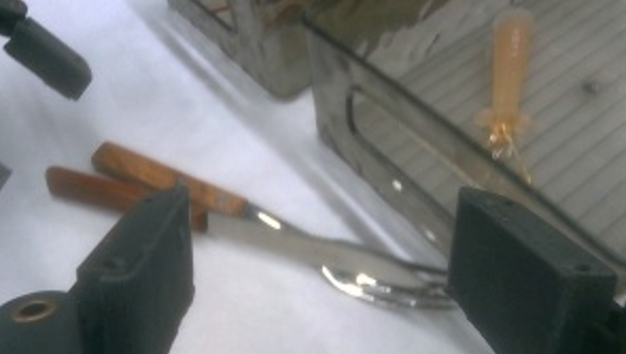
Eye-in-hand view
Operator: Distance of the spot at pixel x=136, y=100 from the lens? I need it in centimetres. Leave out the unit.
Robot: 28.4
Operator: quick q: the spot at pixel x=465, y=160 farther from cam than the spot at pixel x=211, y=329?
Robot: No.
Operator: Along the viewing direction, how far away is the spot at pixel x=126, y=1? I need it in centimetres. Leave out the unit.
Robot: 34.9
Operator: What's the distance between the spot at pixel x=211, y=329 and the spot at pixel x=478, y=177? I need it in centimetres. Leave out the unit.
Robot: 12.7
Operator: Please tell me the depth of the spot at pixel x=266, y=28 as seen from the camera. I need it in centimetres. Leave out the unit.
Robot: 23.0
Operator: Quick one: depth of the spot at pixel x=478, y=177? I need it in centimetres. Leave out the unit.
Robot: 15.4
Operator: Could you estimate how far the spot at pixel x=291, y=66 is from the camera? I need it in centimetres. Leave out the unit.
Robot: 25.6
